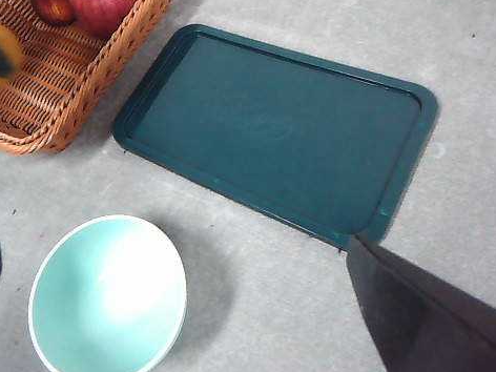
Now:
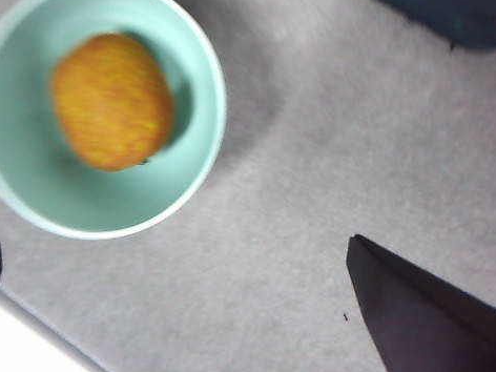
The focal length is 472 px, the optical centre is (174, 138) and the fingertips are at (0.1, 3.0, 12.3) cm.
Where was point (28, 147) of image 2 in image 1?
[59, 331]
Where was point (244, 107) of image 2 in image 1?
[210, 302]
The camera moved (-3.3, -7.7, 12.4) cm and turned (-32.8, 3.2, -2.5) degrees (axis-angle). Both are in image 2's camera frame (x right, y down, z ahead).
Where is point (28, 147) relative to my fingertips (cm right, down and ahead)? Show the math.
Match in image 1: (59, 331)
Lens distortion: small
Corrected for the turn = (59, 331) rotated by (32.8, -3.2, 2.5) degrees = (35, 45)
Parallax in y = 45 - 147 = -102 px
Pixels from centre = 45 - 138 = -93 px
Depth = (focal length · move down - pixels from centre · move ahead) / parallax = (472 · (-7.7) - (-93) · 12.4) / (-102) = (-3634.4 - (-1153.2)) / (-102) = -2481.2 / (-102) = 24.3 cm
Right of the camera = (x - centre x) · depth / focal length = (28 - 174) · 24.3 / 472 = -7.5 cm
Down from the camera = (y - centre y) · depth / focal length = (147 - 138) · 24.3 / 472 = 0.5 cm
From the fingertips = (right, down, depth) - fingertips = (-7.5, 0.5, 24.3) - (0.1, 3.0, 12.3) = (-7.6, -2.5, 12.0) cm
If I closed now, would that point be between the fingertips? no
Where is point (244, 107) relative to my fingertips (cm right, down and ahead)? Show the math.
Match in image 1: (210, 302)
Lens distortion: small
Corrected for the turn = (210, 302) rotated by (32.8, -3.2, 2.5) degrees = (181, 24)
Parallax in y = 24 - 107 = -83 px
Pixels from centre = 24 - 138 = -114 px
Depth = (focal length · move down - pixels from centre · move ahead) / parallax = (472 · (-7.7) - (-114) · 12.4) / (-83) = (-3634.4 - (-1413.6)) / (-83) = -2220.8 / (-83) = 26.8 cm
Right of the camera = (x - centre x) · depth / focal length = (244 - 174) · 26.8 / 472 = 4.0 cm
Down from the camera = (y - centre y) · depth / focal length = (107 - 138) · 26.8 / 472 = -1.8 cm
From the fingertips = (right, down, depth) - fingertips = (4.0, -1.8, 26.8) - (0.1, 3.0, 12.3) = (3.9, -4.8, 14.5) cm
If I closed now, would that point be between the fingertips? no
